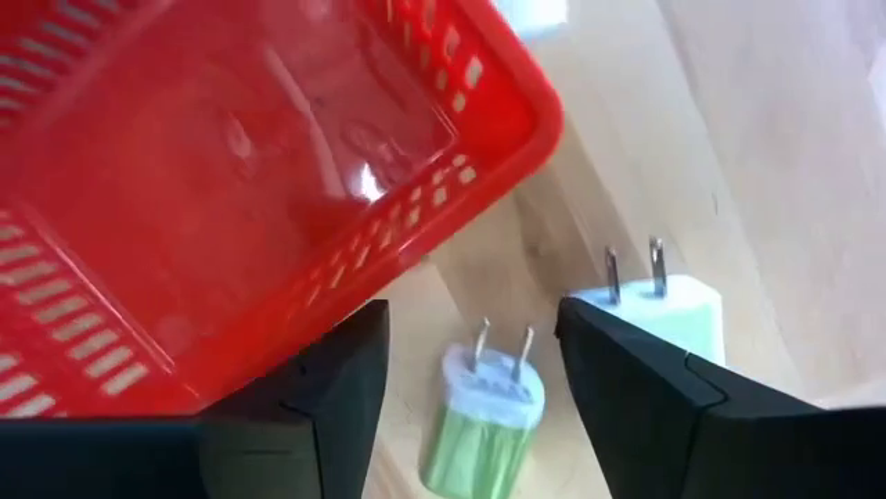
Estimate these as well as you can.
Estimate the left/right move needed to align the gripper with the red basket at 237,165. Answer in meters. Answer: Just about 0.074 meters to the left.
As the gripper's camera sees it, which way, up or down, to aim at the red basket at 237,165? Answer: Nudge it up.
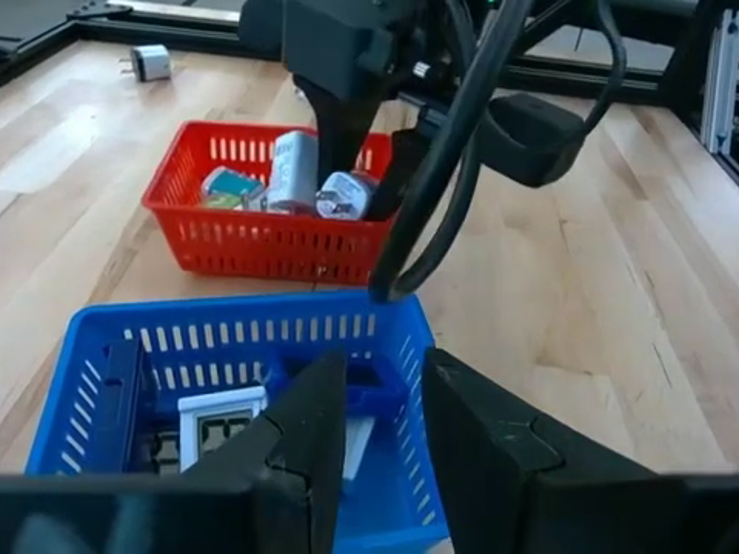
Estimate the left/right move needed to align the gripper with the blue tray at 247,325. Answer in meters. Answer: Just about 0.054 meters to the left.
